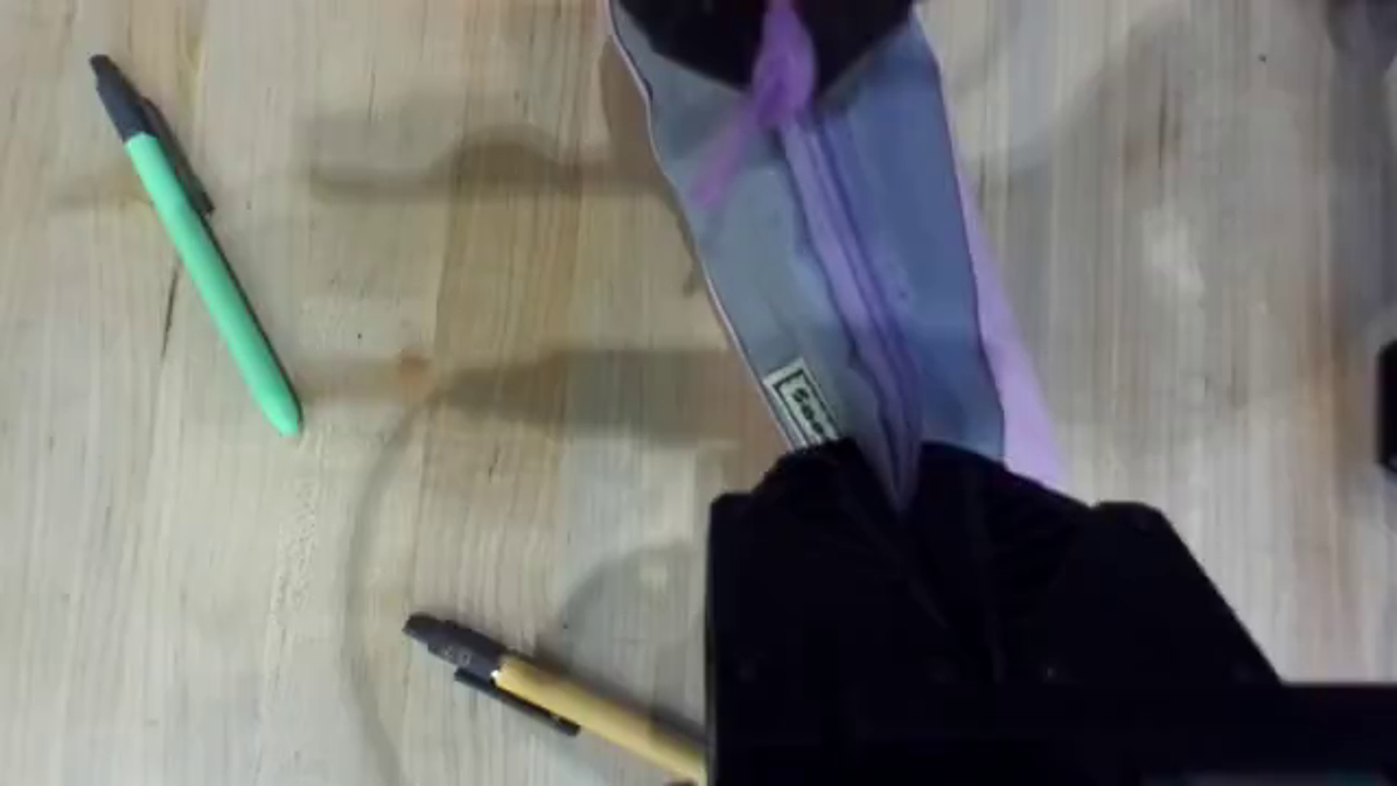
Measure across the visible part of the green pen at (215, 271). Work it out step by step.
Physical span: about 14.5 cm
Edge pixels: (108, 57), (296, 432)
Apparent span = sqrt((296 - 108)^2 + (432 - 57)^2) = 419 px
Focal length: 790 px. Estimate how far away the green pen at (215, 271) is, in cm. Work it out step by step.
Distance from the camera = focal length * physical span / apparent span = 790 * 14.5 / 419 = 27.3 cm
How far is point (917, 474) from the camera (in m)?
0.178
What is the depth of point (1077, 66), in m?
0.277
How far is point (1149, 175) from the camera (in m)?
0.273
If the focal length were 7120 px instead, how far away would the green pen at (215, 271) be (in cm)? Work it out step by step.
Distance from the camera = focal length * physical span / apparent span = 7120 * 14.5 / 419 = 246.4 cm
